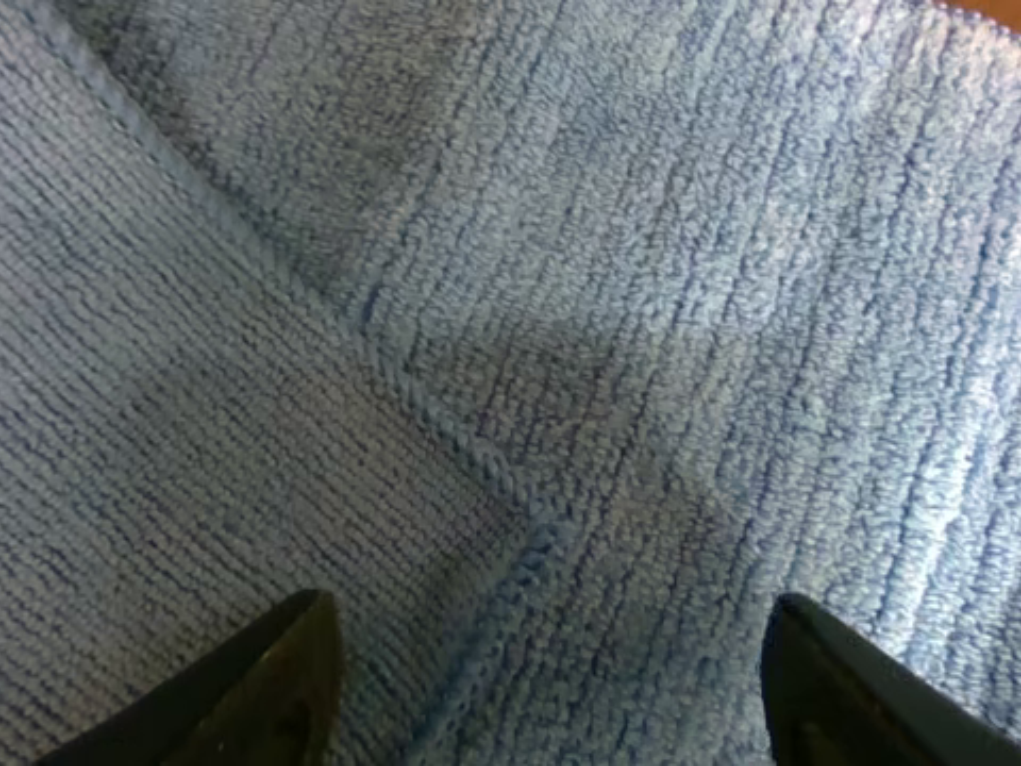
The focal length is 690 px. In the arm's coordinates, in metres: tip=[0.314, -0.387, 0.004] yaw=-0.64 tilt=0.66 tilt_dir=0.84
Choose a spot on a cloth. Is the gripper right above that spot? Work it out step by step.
Cloth: pixel (562, 322)
Going straight down, the gripper lands at: (535, 619)
Gap right in the picture ≈ 0.004 m
Gap up in the picture ≈ 0.047 m
Picture right, in the arm's axes = (cos(yaw), sin(yaw)) = (cos(-0.64), sin(-0.64)) = (0.802, -0.597)
Picture up, in the arm's axes = (-sin(yaw), cos(yaw)) = (0.597, 0.802)
Move = gap right × picture right + gap up × picture up = 0.004 × (0.802, -0.597) + 0.047 × (0.597, 0.802) = (0.031, 0.035) m
New position = tip + move = (0.314, -0.387) + (0.031, 0.035) = (0.345, -0.352) m
Distance to move = √(0.031² + 0.035²) = 0.047 m
Lined up (within 0.02 m)? 0.047 ≥ 0.02, so no
